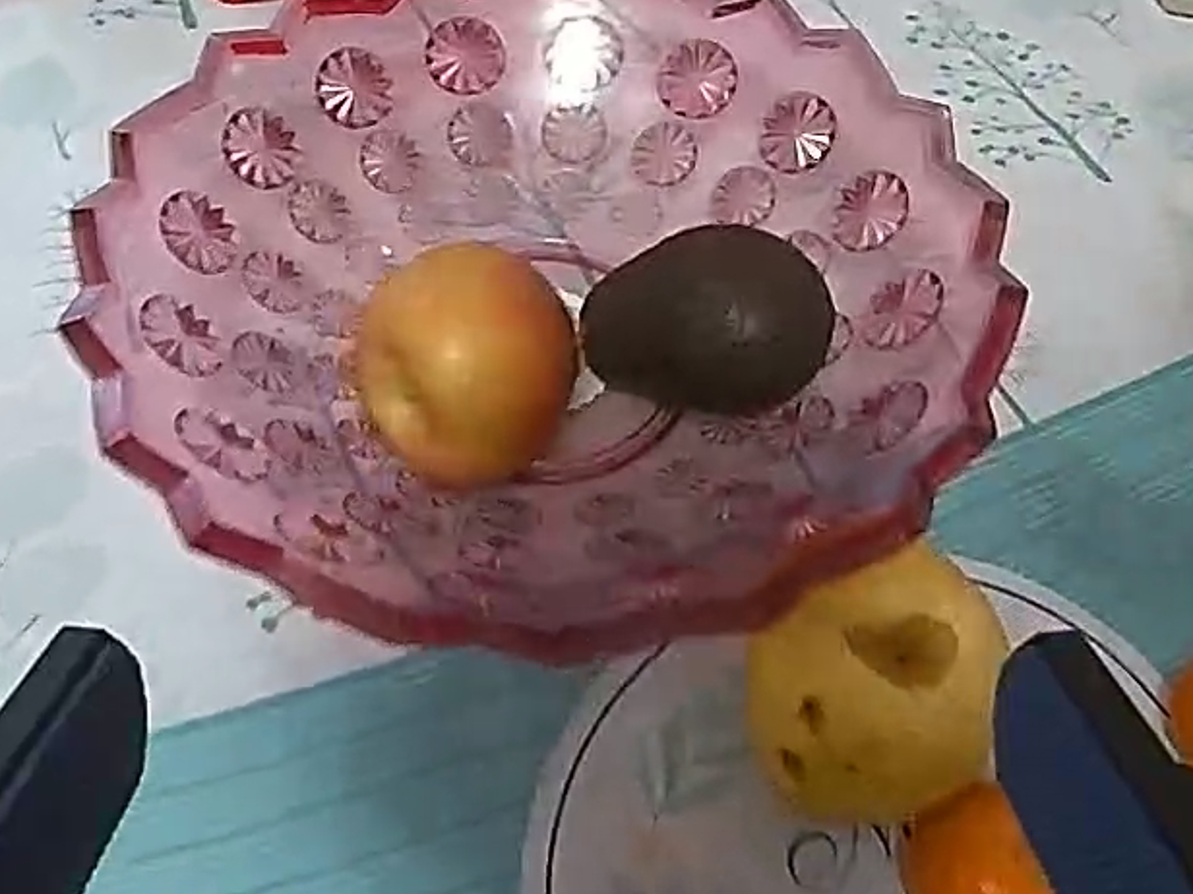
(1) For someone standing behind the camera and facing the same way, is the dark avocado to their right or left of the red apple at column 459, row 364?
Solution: Right
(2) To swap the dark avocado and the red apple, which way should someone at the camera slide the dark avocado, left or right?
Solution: Left
